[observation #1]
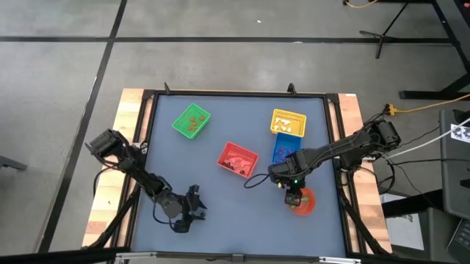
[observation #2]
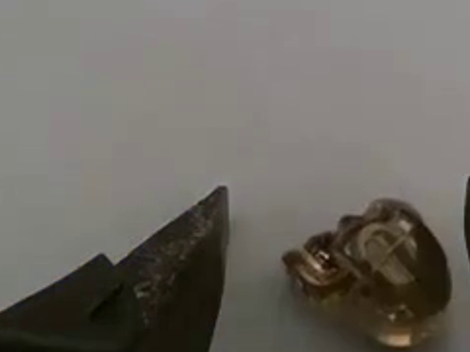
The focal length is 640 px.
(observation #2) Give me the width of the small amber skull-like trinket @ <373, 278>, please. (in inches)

0.8 inches.

